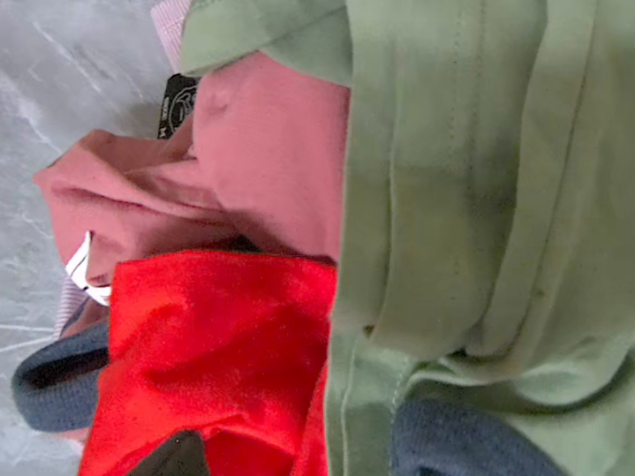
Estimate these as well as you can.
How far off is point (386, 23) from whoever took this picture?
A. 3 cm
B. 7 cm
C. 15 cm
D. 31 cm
C
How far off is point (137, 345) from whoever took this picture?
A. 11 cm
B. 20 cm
B
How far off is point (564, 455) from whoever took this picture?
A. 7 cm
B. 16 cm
B
